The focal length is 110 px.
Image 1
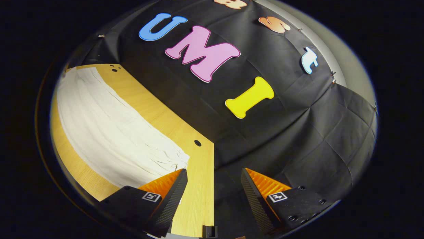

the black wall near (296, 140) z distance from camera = 61cm
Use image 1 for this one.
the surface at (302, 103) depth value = 60cm
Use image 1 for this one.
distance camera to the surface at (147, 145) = 33cm
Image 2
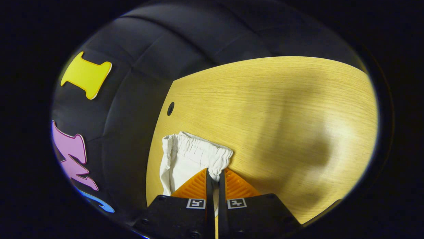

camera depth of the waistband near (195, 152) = 17cm
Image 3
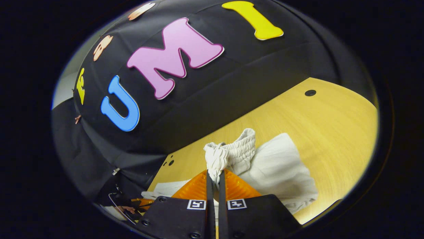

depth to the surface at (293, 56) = 34cm
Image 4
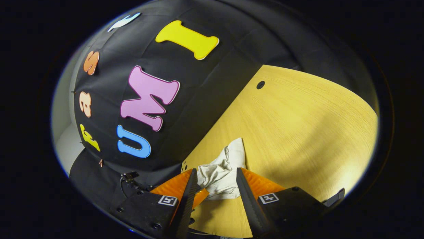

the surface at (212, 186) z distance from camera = 32cm
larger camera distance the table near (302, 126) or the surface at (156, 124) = the surface at (156, 124)
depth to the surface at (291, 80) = 32cm
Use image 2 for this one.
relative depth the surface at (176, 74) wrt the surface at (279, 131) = 40cm
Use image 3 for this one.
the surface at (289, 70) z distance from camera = 39cm
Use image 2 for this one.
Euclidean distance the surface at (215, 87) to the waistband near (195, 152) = 15cm
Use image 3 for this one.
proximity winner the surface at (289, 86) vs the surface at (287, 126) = the surface at (287, 126)
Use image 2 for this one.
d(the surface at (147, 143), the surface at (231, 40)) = 64cm
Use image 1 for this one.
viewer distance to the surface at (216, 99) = 63cm
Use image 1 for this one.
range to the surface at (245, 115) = 67cm
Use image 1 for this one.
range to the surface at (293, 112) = 64cm
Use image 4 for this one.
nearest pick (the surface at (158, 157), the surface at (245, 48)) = the surface at (245, 48)
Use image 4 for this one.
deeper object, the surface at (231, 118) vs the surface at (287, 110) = the surface at (231, 118)
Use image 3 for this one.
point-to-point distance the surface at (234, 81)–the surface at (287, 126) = 28cm
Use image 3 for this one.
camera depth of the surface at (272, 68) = 39cm
